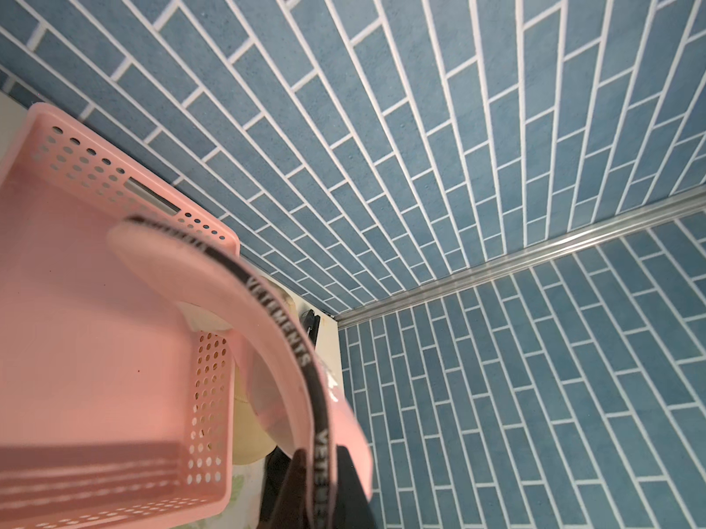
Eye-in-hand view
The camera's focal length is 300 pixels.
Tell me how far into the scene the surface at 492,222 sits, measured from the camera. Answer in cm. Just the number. 64.0
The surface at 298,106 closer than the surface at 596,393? yes
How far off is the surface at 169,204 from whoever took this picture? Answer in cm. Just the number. 37.9
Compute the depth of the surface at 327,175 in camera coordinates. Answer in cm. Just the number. 47.8
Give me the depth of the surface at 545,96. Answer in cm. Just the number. 43.5
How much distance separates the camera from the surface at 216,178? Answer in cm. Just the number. 44.6
